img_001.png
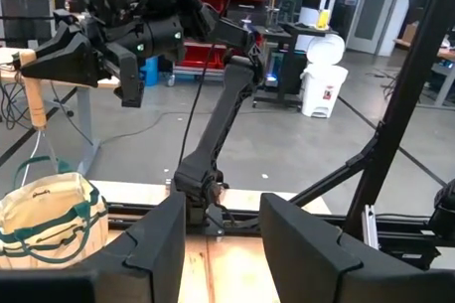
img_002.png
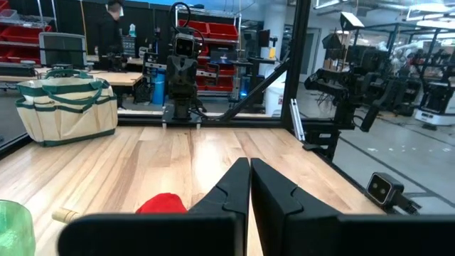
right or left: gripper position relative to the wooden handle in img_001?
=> Right
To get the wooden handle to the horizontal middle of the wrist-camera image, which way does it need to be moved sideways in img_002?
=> Right
